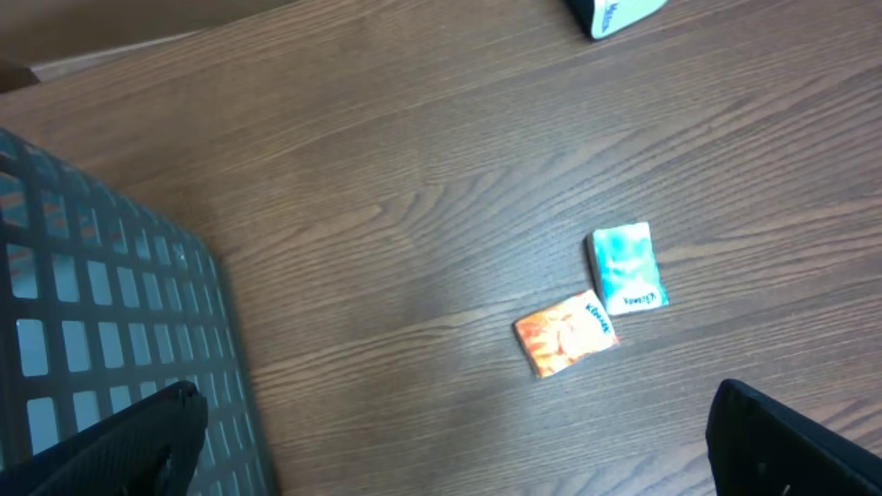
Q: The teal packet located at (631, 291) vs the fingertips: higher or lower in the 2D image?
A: higher
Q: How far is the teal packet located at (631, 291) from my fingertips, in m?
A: 0.322 m
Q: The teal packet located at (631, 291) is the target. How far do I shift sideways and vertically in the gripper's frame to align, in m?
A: 0.159 m right and 0.125 m down
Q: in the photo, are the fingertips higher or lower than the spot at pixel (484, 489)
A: higher
